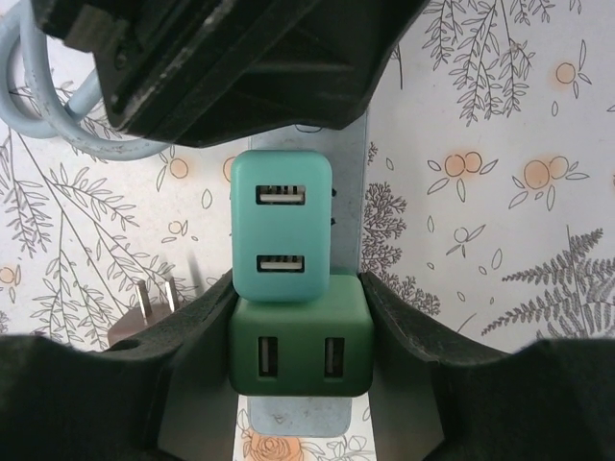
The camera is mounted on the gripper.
Input: With pixel rows counted downward from the top edge, which has the smaller row number, the dark green plug at pixel (300, 348) or the pale grey strip at pixel (352, 240)? Answer in JSON.
Output: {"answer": "the pale grey strip"}
Input: Which of the pale grey strip at pixel (352, 240) or the dark green plug at pixel (300, 348) survives longer if the picture is cropped upward from its bottom? Answer in JSON.
Output: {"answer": "the pale grey strip"}
